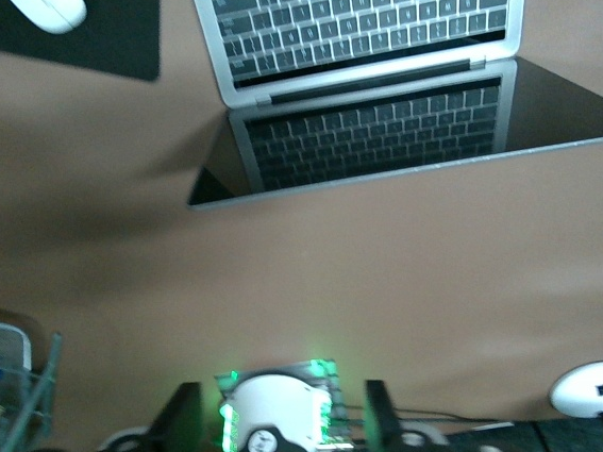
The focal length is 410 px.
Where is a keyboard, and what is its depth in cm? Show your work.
Pixel: (277, 27)
Edges: (221, 34), (486, 34)
Apparent size = 486 - 221 = 265 px
True size ~ 25.6 cm
Depth = focal length * true size / apparent size = 410 * 25.6 / 265 = 39.6 cm
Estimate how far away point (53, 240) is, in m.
0.517
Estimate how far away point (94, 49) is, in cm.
39.9
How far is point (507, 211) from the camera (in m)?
0.512
